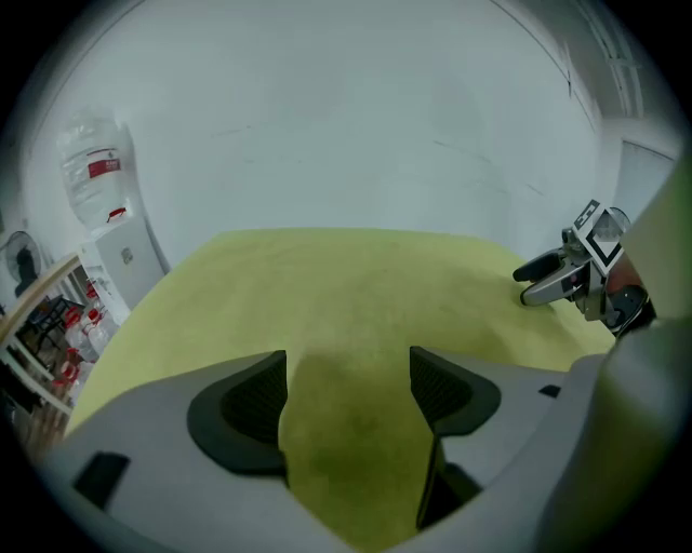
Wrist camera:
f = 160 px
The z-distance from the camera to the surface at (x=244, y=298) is eighteen centimetres.
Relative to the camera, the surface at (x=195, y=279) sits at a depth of twenty centimetres.
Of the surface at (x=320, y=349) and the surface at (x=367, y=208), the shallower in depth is the surface at (x=320, y=349).
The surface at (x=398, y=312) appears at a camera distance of nineteen centimetres.
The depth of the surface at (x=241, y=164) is forty-four centimetres.
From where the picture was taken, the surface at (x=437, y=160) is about forty-nine centimetres away.
